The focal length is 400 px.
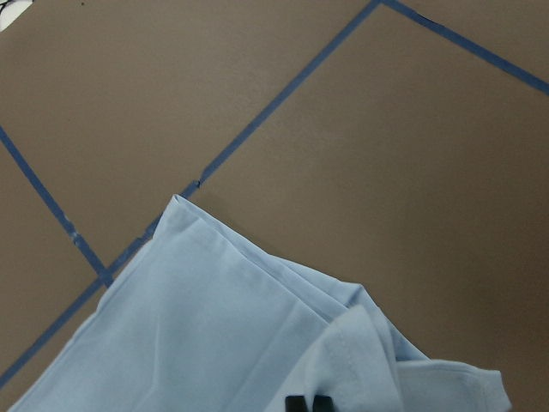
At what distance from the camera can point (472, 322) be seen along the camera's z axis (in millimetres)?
294

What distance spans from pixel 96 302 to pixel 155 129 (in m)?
0.186

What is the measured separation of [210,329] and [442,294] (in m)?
0.191

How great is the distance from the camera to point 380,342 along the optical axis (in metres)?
0.207

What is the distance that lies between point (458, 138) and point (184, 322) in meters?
0.287

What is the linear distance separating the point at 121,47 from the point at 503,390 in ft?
1.677

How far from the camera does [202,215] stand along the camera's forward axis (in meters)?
0.378

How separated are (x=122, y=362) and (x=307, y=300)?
17.4 cm

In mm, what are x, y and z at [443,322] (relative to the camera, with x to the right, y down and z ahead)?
(127, 89, 299)

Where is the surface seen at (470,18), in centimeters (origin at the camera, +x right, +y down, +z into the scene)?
(18.5, -17.7, 37.5)

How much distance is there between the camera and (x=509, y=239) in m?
0.306

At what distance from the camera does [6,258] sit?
42.0cm

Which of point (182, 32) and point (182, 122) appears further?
point (182, 32)

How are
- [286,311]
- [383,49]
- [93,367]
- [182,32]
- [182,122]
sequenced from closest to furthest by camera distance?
[286,311] → [93,367] → [383,49] → [182,122] → [182,32]

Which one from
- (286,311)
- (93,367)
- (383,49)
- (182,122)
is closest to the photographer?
(286,311)

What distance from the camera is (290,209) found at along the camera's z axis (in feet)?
1.177

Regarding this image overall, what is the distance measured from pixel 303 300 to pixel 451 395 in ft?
0.409

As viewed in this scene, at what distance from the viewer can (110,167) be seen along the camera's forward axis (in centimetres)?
42.5

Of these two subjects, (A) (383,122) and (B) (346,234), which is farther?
(A) (383,122)

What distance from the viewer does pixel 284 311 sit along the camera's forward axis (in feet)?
1.083

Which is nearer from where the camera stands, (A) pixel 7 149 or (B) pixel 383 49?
(B) pixel 383 49

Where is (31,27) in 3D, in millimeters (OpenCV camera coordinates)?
(-332, -240, 536)

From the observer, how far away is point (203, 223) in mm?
375
